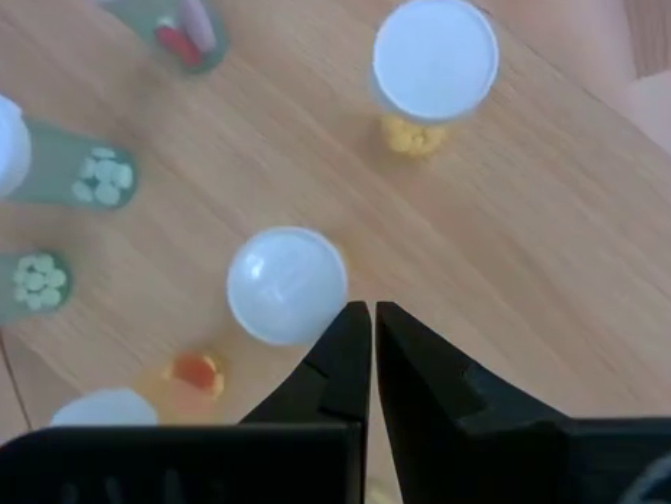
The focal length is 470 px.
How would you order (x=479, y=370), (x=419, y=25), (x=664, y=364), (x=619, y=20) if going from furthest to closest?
(x=619, y=20)
(x=664, y=364)
(x=419, y=25)
(x=479, y=370)

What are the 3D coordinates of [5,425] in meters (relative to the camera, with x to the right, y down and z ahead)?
(-0.157, 0.082, 0.220)

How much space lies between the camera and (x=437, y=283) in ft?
0.52

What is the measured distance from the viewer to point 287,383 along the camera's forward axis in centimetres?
6.8

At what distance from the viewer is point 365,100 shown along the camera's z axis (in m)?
0.16

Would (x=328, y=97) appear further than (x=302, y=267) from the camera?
Yes

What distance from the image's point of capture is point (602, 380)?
0.503 feet

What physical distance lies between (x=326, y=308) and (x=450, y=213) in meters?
0.07

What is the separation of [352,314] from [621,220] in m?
0.11

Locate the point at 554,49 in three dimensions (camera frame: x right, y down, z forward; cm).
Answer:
(9.2, -8.5, 19.4)

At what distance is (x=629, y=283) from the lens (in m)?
0.15

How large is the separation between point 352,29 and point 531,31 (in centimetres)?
8.7

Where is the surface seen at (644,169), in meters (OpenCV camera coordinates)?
(0.101, -0.027, 0.150)

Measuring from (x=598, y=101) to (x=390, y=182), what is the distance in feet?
0.24

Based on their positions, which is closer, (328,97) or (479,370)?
(479,370)

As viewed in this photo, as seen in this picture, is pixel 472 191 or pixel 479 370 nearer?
pixel 479 370

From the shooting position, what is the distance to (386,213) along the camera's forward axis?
0.16 metres

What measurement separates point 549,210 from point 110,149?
150 millimetres

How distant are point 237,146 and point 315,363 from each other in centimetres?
10.8

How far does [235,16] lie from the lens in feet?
0.53

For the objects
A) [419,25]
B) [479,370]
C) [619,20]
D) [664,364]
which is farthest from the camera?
[619,20]

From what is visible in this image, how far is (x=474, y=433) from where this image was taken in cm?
5.6

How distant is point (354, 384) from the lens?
2.66 inches
